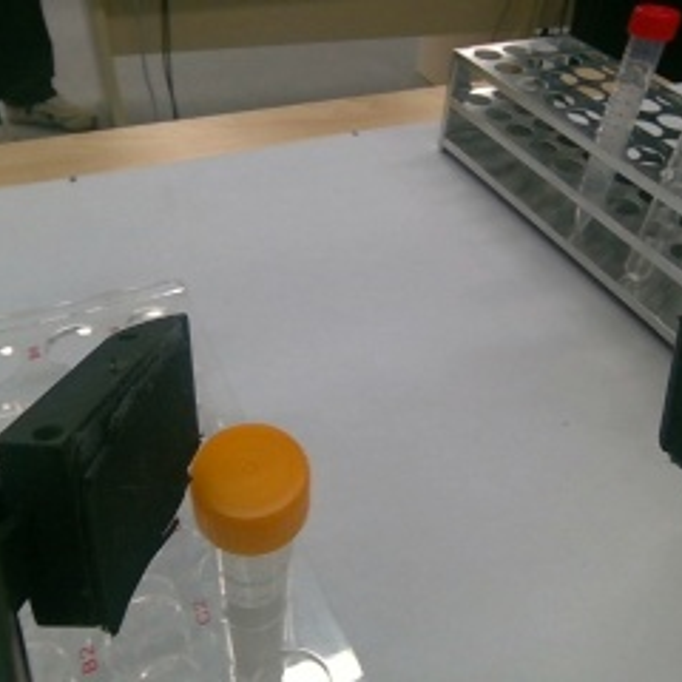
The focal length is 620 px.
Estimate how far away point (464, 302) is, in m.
0.333
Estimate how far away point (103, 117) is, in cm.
187.7
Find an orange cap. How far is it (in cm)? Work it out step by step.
Location: (251, 461)
Opposite edges: (250, 424), (250, 555)
Apparent size = 555 - 424 = 131 px
Physical size: about 2.2 cm
Distance from the camera = focal length * physical size / apparent size = 620 * 2.2 / 131 = 10.4 cm
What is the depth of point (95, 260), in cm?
33.2
